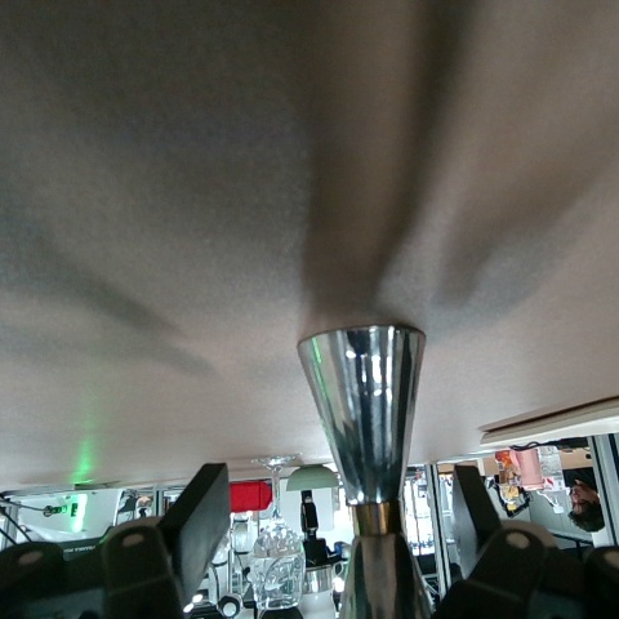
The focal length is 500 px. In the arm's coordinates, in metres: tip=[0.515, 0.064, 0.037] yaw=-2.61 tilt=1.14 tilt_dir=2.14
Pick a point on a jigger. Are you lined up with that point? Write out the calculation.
Jigger: pixel (364, 387)
Going straight down, the gripper lands at: (326, 362)
Offset right in the picture: about 0.012 m
Offset up in the picture: about 0.035 m, ignoring height (the point only appears below the landing spot because of the viewpoint)
Picture right, in the arm's axes = (cos(yaw), sin(yaw)) = (cos(-2.61), sin(-2.61)) = (-0.862, -0.507)
Picture up, in the arm's axes = (-sin(yaw), cos(yaw)) = (0.507, -0.862)
Move = offset right * picture right + offset up * picture up = 0.012 * (-0.862, -0.507) + 0.035 * (0.507, -0.862) = (0.007, -0.036) m
New position = tip + move = (0.515, 0.064) + (0.007, -0.036) = (0.522, 0.028) m
Length of the move = sqrt(0.007^2 + (-0.036)^2) = 0.037 m
Lined up (within 0.02 m)? 0.037 >= 0.02, so no
